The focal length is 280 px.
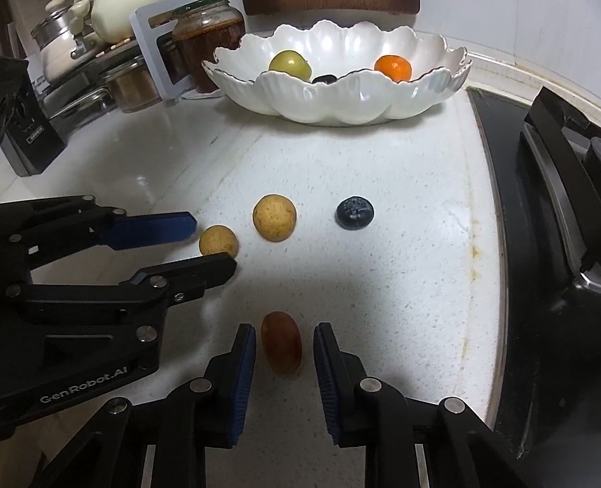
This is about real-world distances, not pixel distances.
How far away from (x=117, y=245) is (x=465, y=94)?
1.302 feet

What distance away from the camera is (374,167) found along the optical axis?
0.203 metres

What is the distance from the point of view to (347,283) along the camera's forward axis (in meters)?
0.146

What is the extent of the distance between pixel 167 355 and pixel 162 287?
0.180 feet

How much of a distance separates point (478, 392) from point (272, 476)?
10.0 centimetres

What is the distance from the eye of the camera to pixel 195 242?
178mm

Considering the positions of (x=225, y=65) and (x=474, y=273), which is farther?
(x=225, y=65)

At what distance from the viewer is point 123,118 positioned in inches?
15.18

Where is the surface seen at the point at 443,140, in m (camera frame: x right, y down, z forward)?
(0.128, -0.093, 0.219)

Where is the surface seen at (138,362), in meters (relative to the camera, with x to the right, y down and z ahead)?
(-0.049, 0.036, 0.071)

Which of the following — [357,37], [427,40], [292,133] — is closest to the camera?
[292,133]

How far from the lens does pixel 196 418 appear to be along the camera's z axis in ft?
0.197

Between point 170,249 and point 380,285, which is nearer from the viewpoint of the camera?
point 380,285

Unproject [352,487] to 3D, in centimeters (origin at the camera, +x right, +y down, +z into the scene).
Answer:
(2.4, 10.0, 8.4)

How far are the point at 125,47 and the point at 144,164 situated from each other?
0.210 meters

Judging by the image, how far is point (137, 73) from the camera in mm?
331

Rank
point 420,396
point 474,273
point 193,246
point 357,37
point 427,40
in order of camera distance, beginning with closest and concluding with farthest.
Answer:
point 420,396 < point 474,273 < point 193,246 < point 427,40 < point 357,37

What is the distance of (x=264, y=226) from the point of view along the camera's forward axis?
15.7cm

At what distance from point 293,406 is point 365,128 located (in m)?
0.226

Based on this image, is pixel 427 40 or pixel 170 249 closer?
pixel 170 249

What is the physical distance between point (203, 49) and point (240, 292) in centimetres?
32.7

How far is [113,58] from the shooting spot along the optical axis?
0.297 metres

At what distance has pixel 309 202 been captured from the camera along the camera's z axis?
18.7cm
